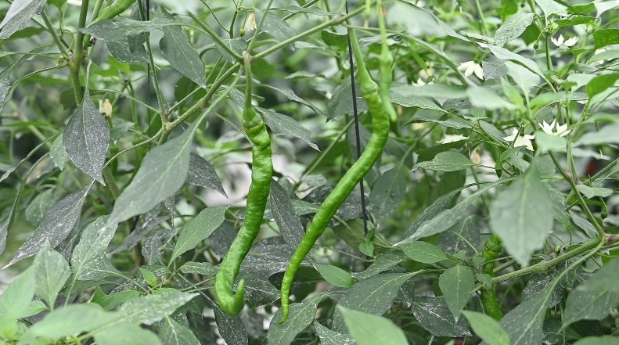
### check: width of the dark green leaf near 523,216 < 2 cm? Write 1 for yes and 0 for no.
0

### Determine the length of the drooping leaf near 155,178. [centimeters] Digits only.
9.6

